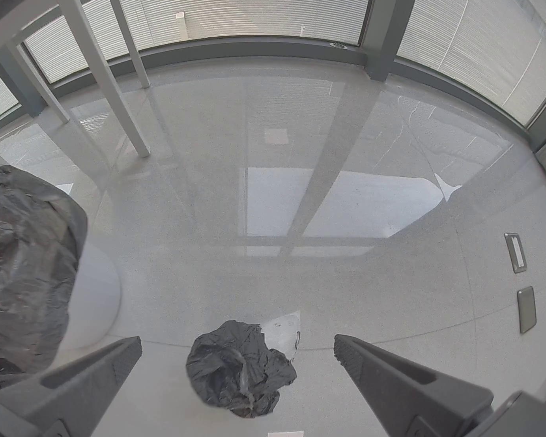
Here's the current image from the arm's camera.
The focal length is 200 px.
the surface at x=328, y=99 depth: 54.1 cm
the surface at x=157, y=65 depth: 59.8 cm
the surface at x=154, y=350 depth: 23.3 cm
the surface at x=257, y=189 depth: 37.6 cm
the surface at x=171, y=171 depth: 38.3 cm
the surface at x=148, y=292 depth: 27.3 cm
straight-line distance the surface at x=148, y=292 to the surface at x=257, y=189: 26.1 cm
